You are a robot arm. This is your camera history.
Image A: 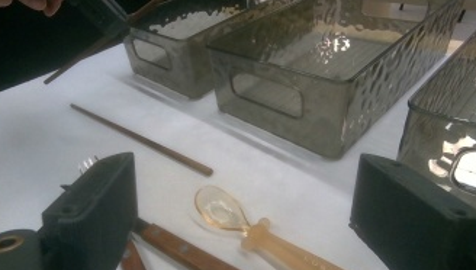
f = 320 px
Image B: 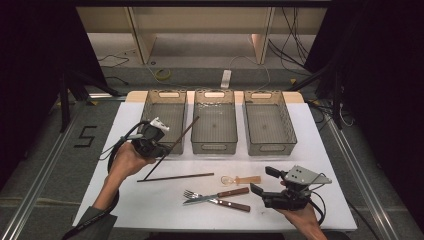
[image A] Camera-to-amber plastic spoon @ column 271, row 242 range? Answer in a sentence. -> The camera depth at the amber plastic spoon @ column 271, row 242 is 209 millimeters.
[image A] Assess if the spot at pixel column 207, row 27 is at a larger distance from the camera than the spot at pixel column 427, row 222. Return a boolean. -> true
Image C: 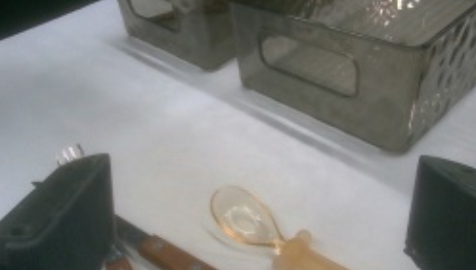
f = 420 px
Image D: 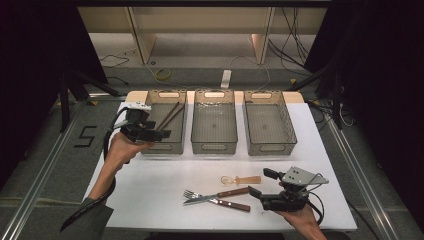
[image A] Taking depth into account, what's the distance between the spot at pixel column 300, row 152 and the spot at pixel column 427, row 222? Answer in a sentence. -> From the spot at pixel column 300, row 152 to the spot at pixel column 427, row 222 it is 214 millimeters.
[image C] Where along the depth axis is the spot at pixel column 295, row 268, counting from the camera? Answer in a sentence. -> The spot at pixel column 295, row 268 appears at a camera distance of 206 millimeters.
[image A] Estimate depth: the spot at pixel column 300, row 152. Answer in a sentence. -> The estimated depth of the spot at pixel column 300, row 152 from the camera is 289 millimeters.
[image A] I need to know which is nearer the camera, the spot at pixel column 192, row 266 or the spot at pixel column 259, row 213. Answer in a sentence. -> From the camera's viewpoint, the closer of the spot at pixel column 192, row 266 and the spot at pixel column 259, row 213 is the spot at pixel column 192, row 266.
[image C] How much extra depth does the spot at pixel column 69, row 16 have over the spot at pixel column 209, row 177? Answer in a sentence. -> Subtracting the depth of the spot at pixel column 209, row 177 from that of the spot at pixel column 69, row 16 gives 262 millimeters.
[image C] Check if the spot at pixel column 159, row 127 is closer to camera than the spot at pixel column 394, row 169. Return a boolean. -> false
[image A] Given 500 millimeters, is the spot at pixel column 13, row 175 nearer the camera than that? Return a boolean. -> true
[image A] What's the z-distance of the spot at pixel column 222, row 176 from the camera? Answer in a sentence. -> From where the picture was taken, the spot at pixel column 222, row 176 is about 275 millimeters away.
